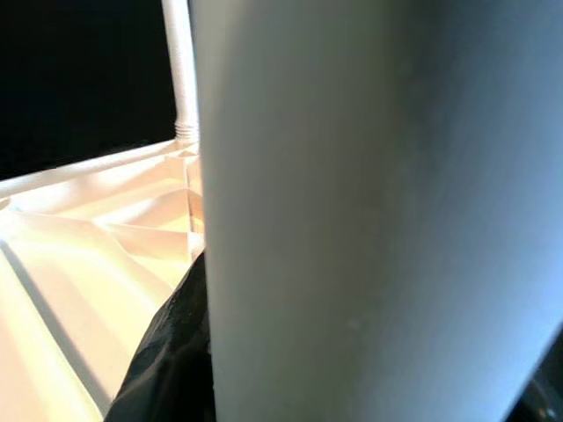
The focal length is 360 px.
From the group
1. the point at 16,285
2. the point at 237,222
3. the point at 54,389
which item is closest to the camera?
the point at 237,222

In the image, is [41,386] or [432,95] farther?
[41,386]

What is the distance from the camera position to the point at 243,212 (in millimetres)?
83

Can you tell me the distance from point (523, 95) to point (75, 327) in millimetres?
293

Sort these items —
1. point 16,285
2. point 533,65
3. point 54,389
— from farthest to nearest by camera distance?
point 16,285 > point 54,389 > point 533,65

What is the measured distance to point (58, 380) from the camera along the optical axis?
20.8 cm

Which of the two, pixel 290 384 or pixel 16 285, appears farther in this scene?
pixel 16 285

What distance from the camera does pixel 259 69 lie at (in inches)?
3.00

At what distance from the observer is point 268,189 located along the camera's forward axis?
6.9 cm

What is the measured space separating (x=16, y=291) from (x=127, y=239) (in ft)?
0.361

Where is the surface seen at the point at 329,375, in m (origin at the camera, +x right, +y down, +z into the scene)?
(0.007, 0.027, 0.055)

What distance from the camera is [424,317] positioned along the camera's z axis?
0.048 meters

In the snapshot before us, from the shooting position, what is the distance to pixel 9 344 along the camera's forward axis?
0.756ft

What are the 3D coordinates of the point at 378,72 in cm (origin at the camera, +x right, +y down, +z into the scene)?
(1.2, -1.6, 4.3)

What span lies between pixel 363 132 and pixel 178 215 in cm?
42.6

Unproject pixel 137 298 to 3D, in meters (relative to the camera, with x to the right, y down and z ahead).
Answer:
(-0.118, 0.076, 0.285)

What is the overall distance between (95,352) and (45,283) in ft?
0.362

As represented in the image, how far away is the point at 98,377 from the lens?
0.211m

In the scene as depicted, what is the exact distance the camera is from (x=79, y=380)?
209mm

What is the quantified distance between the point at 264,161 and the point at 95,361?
0.217 meters

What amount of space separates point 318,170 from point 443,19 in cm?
2.4

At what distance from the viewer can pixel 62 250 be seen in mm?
353

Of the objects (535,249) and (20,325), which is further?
(20,325)
